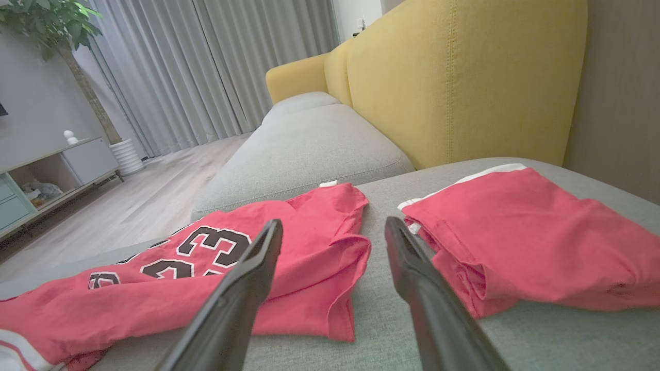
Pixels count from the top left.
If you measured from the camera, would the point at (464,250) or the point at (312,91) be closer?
The point at (464,250).
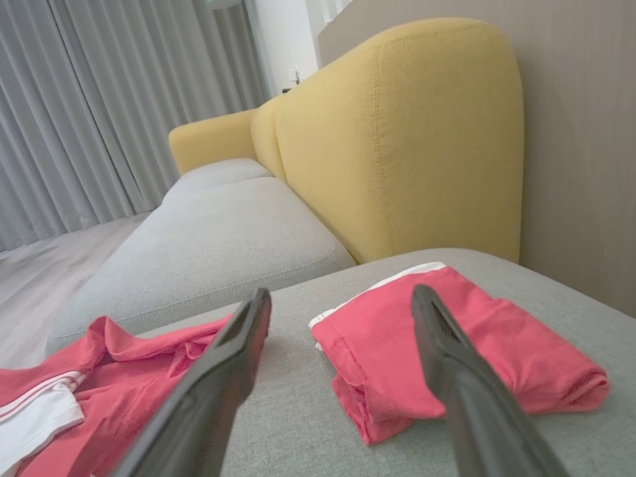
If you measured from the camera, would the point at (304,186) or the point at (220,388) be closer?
The point at (220,388).
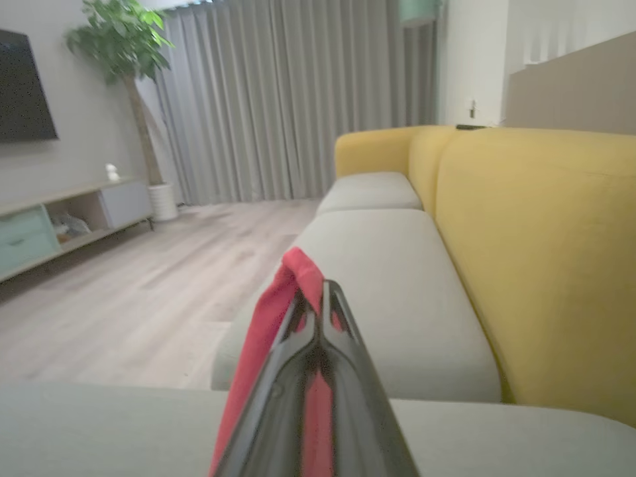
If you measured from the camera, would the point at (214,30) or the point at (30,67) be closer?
The point at (30,67).
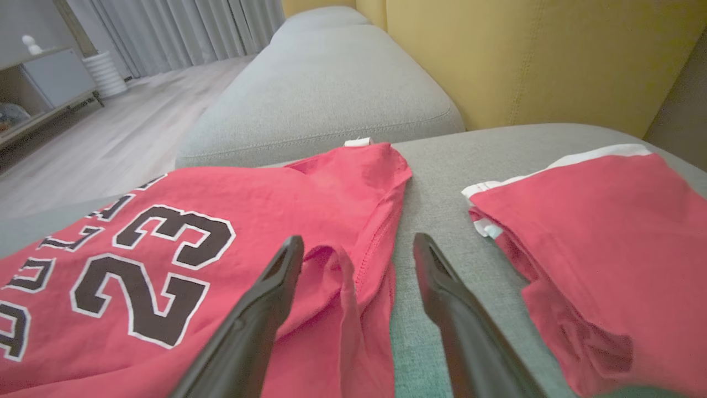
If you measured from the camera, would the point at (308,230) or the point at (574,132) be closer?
The point at (308,230).
